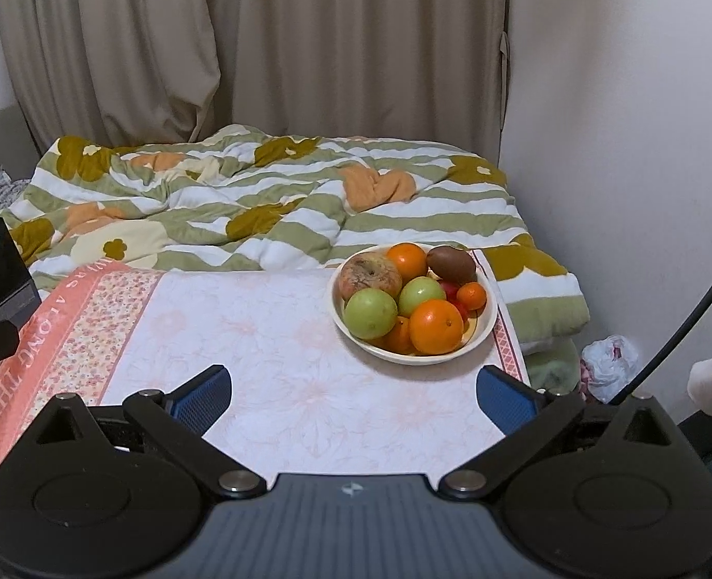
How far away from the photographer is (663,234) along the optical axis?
58.9 cm

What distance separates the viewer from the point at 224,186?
1.10 m

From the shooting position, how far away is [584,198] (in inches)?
34.50

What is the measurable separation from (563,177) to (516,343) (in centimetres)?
79.0

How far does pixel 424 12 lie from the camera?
1.15 m

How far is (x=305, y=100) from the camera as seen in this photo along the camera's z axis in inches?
55.63

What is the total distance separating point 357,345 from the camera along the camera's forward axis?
16.88 inches

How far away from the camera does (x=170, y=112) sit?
4.295 feet

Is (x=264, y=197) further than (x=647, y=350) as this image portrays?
Yes

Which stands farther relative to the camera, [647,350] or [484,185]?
[484,185]

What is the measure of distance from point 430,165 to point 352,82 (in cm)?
52.3

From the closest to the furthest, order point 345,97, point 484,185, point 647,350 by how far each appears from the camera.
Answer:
point 647,350 < point 484,185 < point 345,97

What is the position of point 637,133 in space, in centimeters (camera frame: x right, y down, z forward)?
(61.3, -33.2, 61.9)

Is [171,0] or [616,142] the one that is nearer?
[616,142]

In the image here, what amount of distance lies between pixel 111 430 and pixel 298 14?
1.52 metres

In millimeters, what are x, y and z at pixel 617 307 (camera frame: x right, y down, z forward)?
(621, 48, 762)

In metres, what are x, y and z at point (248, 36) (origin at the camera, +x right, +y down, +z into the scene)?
(-0.400, -0.941, 1.173)

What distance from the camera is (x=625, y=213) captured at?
70.9cm

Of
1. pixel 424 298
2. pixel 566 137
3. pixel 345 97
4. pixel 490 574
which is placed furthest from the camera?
pixel 345 97

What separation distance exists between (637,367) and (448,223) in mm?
579

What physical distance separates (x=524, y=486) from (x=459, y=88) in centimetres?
160.8

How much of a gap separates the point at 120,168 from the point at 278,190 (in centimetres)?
55.3

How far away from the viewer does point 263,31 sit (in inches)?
46.41
